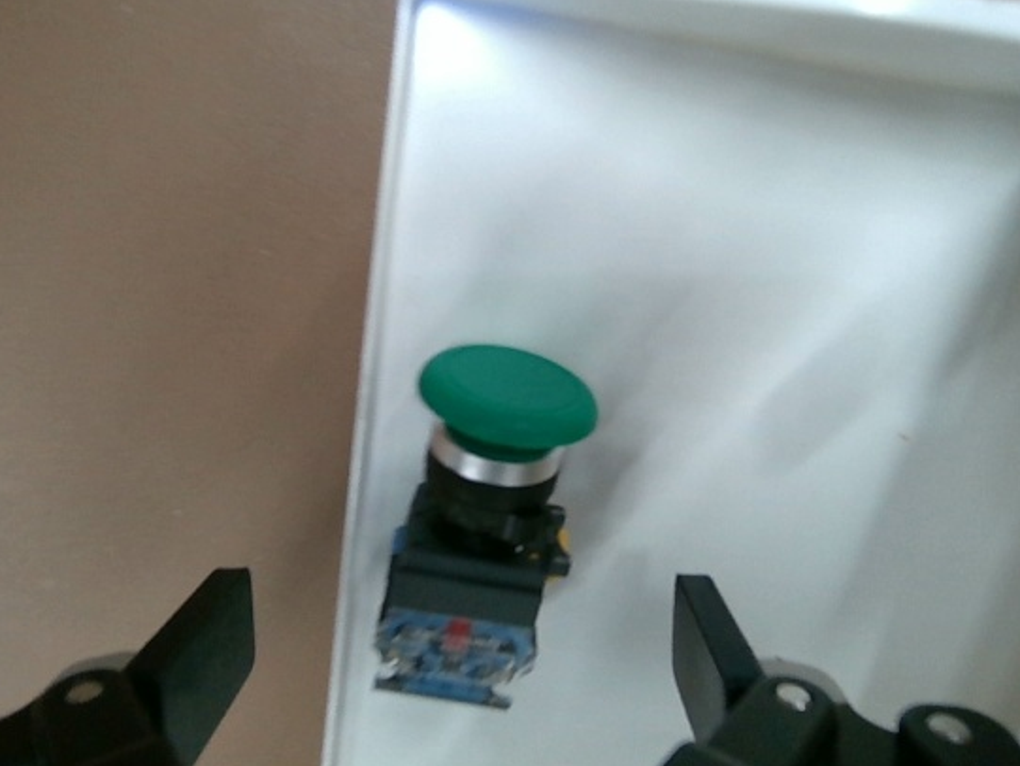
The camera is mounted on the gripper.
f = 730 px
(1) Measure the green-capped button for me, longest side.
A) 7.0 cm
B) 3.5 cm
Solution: B) 3.5 cm
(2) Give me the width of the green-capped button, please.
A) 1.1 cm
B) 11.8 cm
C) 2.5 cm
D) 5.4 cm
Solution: C) 2.5 cm
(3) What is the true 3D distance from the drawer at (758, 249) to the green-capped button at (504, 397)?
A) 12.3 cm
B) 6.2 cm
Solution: B) 6.2 cm
